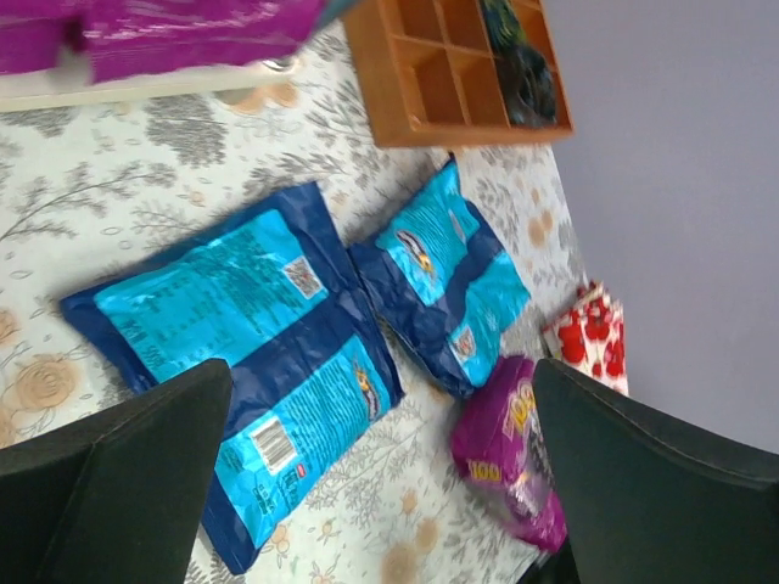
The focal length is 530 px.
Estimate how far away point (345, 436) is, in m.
0.373
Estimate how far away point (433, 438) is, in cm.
49.3
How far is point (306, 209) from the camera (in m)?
0.407
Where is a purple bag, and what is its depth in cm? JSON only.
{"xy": [498, 449], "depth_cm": 46.6}
